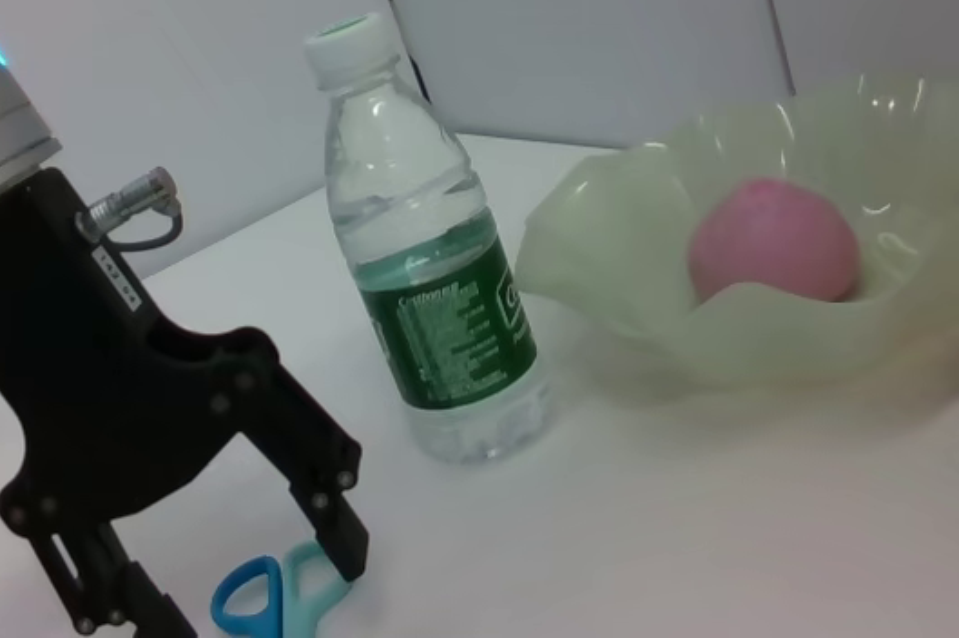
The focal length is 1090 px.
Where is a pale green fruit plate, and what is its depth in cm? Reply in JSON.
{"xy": [872, 144], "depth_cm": 50.3}
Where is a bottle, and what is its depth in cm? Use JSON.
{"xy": [412, 220], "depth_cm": 40.4}
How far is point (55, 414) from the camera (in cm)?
30.3
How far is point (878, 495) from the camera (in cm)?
34.5
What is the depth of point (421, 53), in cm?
91.6
